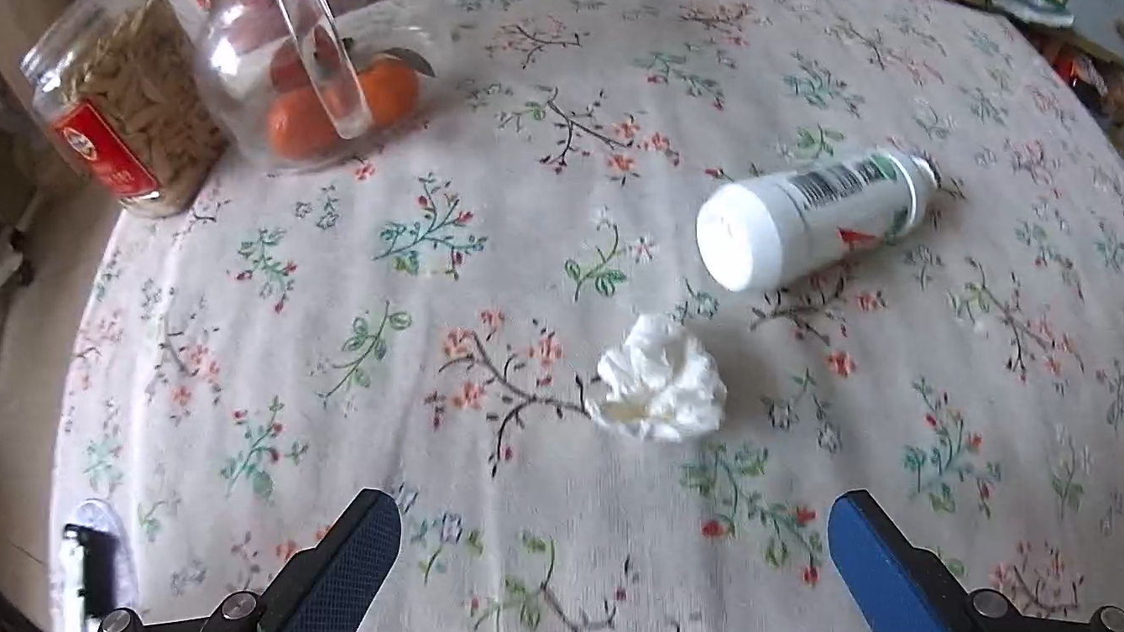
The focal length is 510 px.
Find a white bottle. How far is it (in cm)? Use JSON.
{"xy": [815, 218], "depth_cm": 14.3}
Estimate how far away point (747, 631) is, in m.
0.122
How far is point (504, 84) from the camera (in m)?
0.215
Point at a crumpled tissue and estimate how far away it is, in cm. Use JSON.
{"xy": [657, 379], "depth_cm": 13.7}
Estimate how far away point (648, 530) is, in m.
0.135
